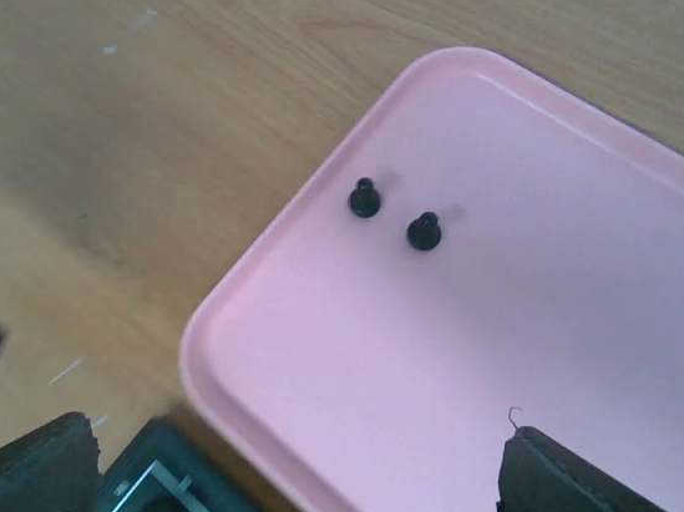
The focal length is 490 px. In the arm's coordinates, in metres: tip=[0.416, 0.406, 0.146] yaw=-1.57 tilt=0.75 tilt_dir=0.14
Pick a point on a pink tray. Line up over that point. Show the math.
Pink tray: pixel (361, 363)
Going straight down, the gripper lands at: (340, 434)
Offset right in the image ≈ 0.010 m
Offset up in the image ≈ 0.031 m
Image right, in the arm's axes = (cos(yaw), sin(yaw)) = (cos(-1.57), sin(-1.57)) = (0.001, -1.000)
Image up, in the arm's axes = (-sin(yaw), cos(yaw)) = (1.000, 0.001)
Move = offset right × image right + offset up × image up = 0.010 × (0.001, -1.000) + 0.031 × (1.000, 0.001) = (0.031, -0.010) m
New position = tip + move = (0.416, 0.406) + (0.031, -0.010) = (0.447, 0.396) m
Distance to move = √(0.031² + (-0.010)²) = 0.033 m
Lined up before moving (within 0.02 m)? 0.033 ≥ 0.02, so no
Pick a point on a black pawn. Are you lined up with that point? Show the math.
Black pawn: pixel (364, 201)
Going straight down, the gripper lands at: (340, 434)
Offset right in the image ≈ 0.013 m
Offset up in the image ≈ 0.104 m
Image right, in the arm's axes = (cos(yaw), sin(yaw)) = (cos(-1.57), sin(-1.57)) = (0.001, -1.000)
Image up, in the arm's axes = (-sin(yaw), cos(yaw)) = (1.000, 0.001)
Move = offset right × image right + offset up × image up = 0.013 × (0.001, -1.000) + 0.104 × (1.000, 0.001) = (0.104, -0.013) m
New position = tip + move = (0.416, 0.406) + (0.104, -0.013) = (0.520, 0.393) m
Distance to move = √(0.104² + (-0.013)²) = 0.105 m
Lined up (within 0.02 m)? 0.105 ≥ 0.02, so no
